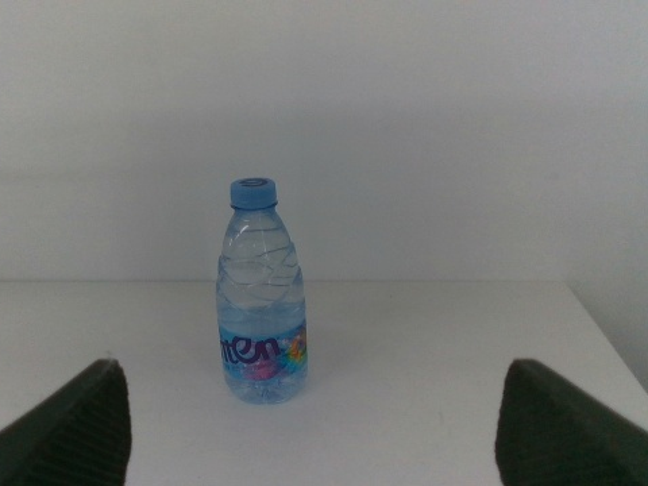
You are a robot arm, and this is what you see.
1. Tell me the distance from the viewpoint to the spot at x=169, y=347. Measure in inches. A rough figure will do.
21 inches from the camera.
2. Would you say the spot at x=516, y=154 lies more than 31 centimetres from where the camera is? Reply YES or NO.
YES
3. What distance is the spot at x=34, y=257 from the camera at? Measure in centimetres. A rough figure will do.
Looks like 66 centimetres.
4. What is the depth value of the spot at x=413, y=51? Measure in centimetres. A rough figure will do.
Approximately 57 centimetres.
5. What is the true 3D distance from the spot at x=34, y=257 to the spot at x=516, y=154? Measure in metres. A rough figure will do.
0.52 metres
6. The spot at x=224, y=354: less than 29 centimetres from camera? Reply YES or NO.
NO
